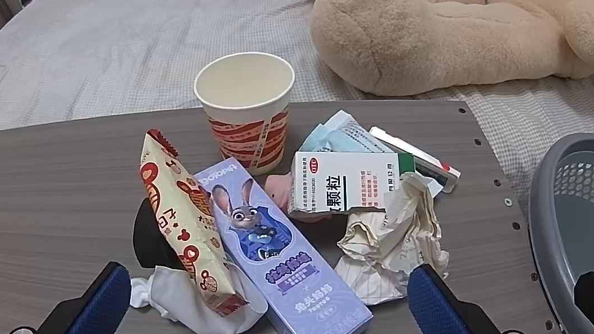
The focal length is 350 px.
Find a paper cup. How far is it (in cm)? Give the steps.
Position in the image: (242, 92)
Opposite edges: (233, 156), (248, 52)
Apparent span = sqrt((248 - 233)^2 + (156 - 52)^2) = 105 px
True span: about 8.3 cm
Distance = focal length * true span / apparent span = 350 * 8.3 / 105 = 27.7 cm
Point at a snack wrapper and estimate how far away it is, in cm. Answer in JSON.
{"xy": [180, 205], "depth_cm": 18.6}
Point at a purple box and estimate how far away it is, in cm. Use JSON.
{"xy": [314, 312], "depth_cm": 17.8}
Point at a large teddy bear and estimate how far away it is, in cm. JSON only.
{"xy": [417, 26], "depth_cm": 37.6}
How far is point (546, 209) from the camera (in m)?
0.213
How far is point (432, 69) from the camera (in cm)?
42.9
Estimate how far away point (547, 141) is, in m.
0.439
